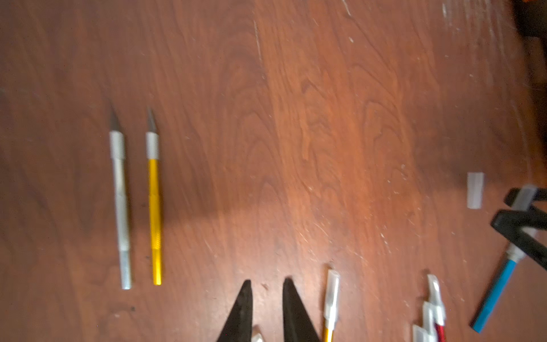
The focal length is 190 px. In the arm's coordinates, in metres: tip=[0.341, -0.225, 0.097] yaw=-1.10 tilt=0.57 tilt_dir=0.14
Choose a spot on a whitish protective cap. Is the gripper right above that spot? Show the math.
Whitish protective cap: at (333, 279)
Going straight down, the gripper lands at: (250, 241)
Offset right in the picture ~ 0.080 m
Offset up in the picture ~ -0.036 m
Picture right, in the arm's axes = (cos(yaw), sin(yaw)) = (cos(-1.10), sin(-1.10)) = (0.454, -0.891)
Picture up, in the arm's axes = (-sin(yaw), cos(yaw)) = (0.891, 0.454)
Move = offset right * picture right + offset up * picture up = 0.080 * (0.454, -0.891) + (-0.036) * (0.891, 0.454) = (0.004, -0.088) m
Goal = tip + move = (0.341, -0.225) + (0.004, -0.088) = (0.345, -0.313) m
Distance to move = sqrt(0.004**2 + (-0.088)**2) = 0.088 m
Lined up (within 0.02 m)? 0.088 >= 0.02, so no
